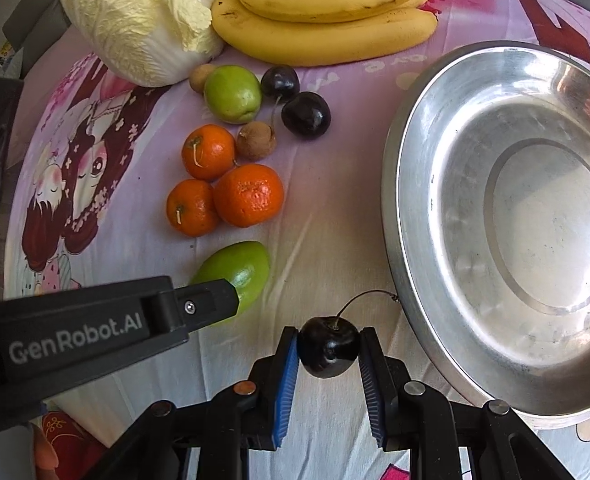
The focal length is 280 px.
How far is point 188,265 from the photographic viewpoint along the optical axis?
187mm

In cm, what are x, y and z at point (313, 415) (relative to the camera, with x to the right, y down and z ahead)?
(0.9, 10.3, 14.4)

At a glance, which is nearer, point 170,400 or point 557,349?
point 557,349

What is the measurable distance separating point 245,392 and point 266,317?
0.092 metres

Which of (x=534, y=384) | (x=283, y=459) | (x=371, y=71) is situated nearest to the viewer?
(x=534, y=384)

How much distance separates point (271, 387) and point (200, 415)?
0.076 feet

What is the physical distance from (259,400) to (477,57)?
0.204 meters

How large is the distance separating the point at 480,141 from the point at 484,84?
4.1 cm

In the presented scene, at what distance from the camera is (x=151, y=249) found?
0.200 meters

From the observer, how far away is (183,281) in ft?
0.609

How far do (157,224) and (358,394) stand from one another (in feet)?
0.607

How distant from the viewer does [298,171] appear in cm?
17.3

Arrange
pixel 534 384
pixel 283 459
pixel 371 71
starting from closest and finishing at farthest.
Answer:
pixel 534 384
pixel 283 459
pixel 371 71

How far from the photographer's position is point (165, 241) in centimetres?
19.7

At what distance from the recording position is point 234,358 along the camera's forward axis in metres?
0.165

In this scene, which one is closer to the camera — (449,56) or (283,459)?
(449,56)

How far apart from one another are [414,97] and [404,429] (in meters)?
0.146

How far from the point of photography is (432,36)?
0.161 meters

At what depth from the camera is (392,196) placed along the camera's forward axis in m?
0.123

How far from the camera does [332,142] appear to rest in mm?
169

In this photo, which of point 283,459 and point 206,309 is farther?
point 283,459

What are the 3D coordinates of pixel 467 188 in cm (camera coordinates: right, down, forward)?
(9.9, -3.2, 14.0)

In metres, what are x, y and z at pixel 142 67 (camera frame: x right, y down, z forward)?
(-0.129, -0.143, 0.176)
